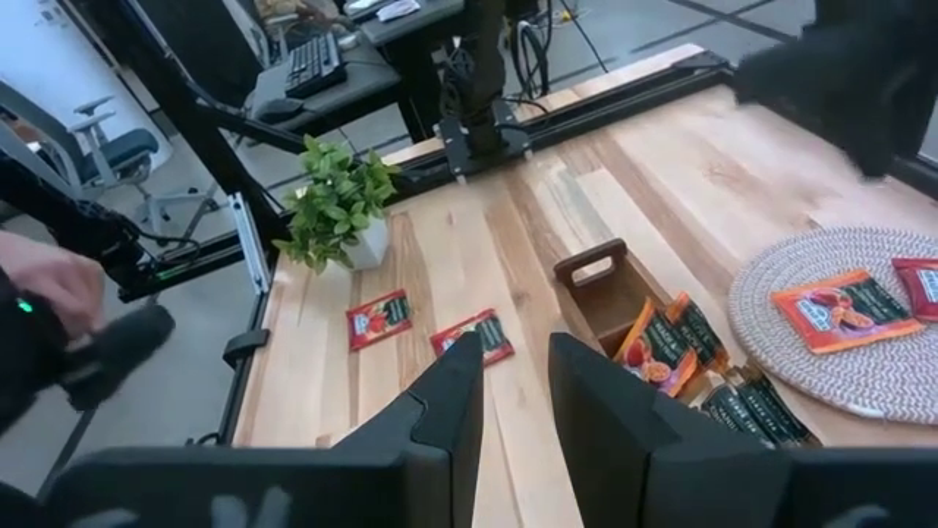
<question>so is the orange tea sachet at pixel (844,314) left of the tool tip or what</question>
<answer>Nope.</answer>
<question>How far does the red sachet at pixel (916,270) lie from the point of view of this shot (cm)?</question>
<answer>Depth: 37.5 cm.</answer>
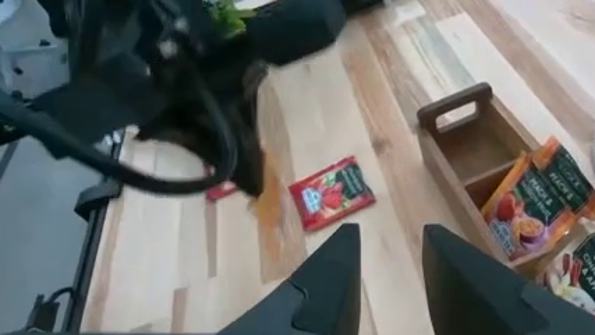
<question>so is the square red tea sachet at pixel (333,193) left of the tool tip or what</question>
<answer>Yep.</answer>
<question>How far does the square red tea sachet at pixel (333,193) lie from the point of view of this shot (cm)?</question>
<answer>Depth: 44.6 cm.</answer>
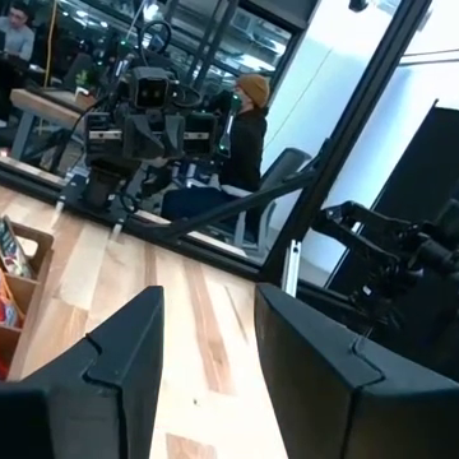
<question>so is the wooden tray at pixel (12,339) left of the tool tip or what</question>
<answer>Yep.</answer>
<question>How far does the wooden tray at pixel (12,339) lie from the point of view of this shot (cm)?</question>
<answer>Depth: 30.8 cm.</answer>
